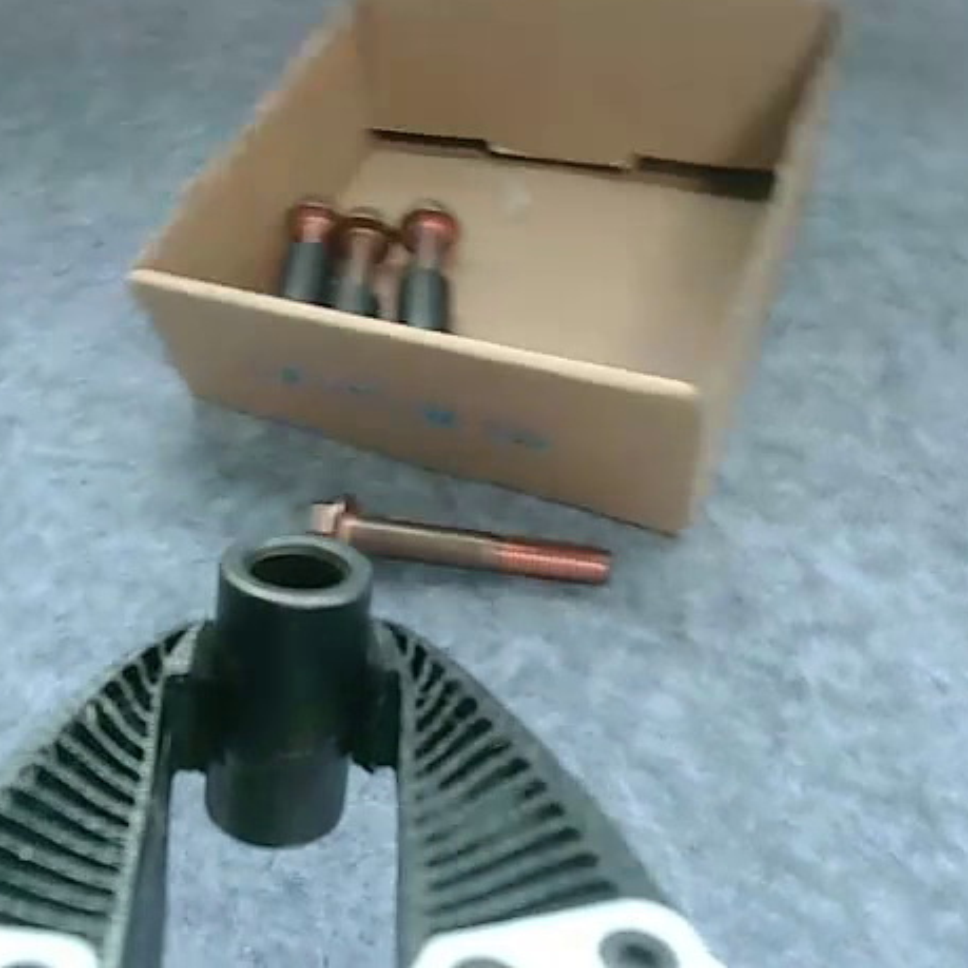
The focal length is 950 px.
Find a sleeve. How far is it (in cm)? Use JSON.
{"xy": [285, 747], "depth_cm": 10.9}
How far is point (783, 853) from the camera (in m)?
0.19
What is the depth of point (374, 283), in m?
0.30
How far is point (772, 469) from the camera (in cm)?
24.0
